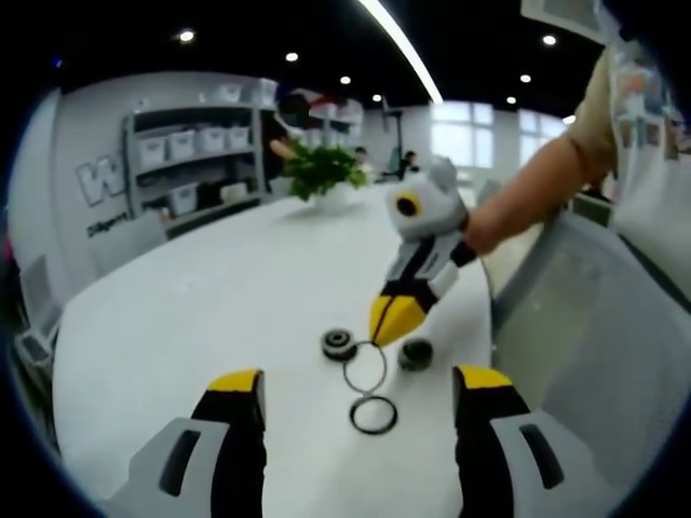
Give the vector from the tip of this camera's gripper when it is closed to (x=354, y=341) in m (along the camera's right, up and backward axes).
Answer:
(-0.003, -0.032, -0.146)

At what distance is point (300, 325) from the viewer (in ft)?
1.043

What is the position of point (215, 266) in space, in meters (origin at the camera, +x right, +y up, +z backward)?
(-0.363, -0.002, -0.525)

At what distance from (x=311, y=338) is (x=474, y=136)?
529.7 cm

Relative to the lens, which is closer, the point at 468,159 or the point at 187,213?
the point at 187,213

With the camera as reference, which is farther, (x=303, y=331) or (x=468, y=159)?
(x=468, y=159)

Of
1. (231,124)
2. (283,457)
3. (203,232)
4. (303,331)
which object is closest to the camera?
(283,457)

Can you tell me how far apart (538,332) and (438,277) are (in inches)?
7.83

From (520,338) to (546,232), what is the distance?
0.521 feet

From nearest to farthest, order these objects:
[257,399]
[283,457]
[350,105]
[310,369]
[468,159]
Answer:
[257,399] → [283,457] → [310,369] → [350,105] → [468,159]

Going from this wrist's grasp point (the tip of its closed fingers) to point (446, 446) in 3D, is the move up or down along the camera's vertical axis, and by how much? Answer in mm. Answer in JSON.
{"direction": "down", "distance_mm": 105}

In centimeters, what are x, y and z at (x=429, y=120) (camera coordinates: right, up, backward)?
(167.3, 323.2, -420.1)

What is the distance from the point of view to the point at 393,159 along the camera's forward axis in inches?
79.84

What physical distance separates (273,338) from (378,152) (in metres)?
5.305

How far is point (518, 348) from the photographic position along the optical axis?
25.1 cm

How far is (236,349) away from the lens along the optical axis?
0.272 m

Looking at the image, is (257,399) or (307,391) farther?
(307,391)

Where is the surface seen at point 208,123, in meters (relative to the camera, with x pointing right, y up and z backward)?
(-1.681, 1.639, -1.889)

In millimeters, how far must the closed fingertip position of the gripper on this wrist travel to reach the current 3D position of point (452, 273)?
125

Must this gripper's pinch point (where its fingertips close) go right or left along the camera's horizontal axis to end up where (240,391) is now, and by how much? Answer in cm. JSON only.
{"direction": "left", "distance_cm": 5.3}

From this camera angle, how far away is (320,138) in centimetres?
326.4

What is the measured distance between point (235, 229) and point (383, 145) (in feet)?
15.690

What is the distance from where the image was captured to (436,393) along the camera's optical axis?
20.4 cm

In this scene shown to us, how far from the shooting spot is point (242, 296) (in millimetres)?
394

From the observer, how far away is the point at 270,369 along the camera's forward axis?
0.799ft

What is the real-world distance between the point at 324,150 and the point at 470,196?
968mm

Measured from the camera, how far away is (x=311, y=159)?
827 millimetres
